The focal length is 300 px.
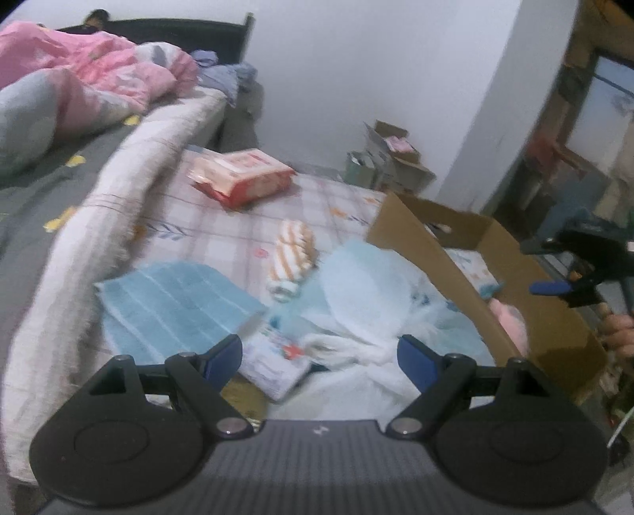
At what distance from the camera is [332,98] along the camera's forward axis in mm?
1670

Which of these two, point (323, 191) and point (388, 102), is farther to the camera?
point (388, 102)

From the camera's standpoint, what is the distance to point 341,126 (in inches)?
70.84

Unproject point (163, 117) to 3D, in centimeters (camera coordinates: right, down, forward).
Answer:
(-40.4, -39.2, 61.4)

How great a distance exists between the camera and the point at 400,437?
0.183ft

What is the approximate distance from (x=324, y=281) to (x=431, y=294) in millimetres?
106

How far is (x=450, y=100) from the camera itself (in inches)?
57.21

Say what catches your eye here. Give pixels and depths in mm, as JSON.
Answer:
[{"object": "striped roll", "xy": [291, 254], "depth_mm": 346}, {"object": "red wipes pack", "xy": [242, 176], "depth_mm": 443}, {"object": "bed", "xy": [222, 222], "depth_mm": 419}, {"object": "blue towel", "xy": [170, 301], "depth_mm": 263}, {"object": "knotted white plastic bag", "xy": [369, 313], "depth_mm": 229}]

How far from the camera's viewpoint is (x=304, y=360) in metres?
0.227

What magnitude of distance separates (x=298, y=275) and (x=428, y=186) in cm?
158.4

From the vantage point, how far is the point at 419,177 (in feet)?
5.490

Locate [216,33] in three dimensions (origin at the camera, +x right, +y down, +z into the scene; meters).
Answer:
(-0.619, -1.400, 1.259)

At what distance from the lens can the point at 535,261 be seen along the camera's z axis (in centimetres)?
42.9

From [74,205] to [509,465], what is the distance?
1.384ft

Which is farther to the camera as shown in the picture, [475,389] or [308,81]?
[308,81]

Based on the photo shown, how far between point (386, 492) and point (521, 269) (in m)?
0.550

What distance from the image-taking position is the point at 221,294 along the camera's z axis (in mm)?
311

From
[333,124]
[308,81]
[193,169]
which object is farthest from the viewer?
[333,124]
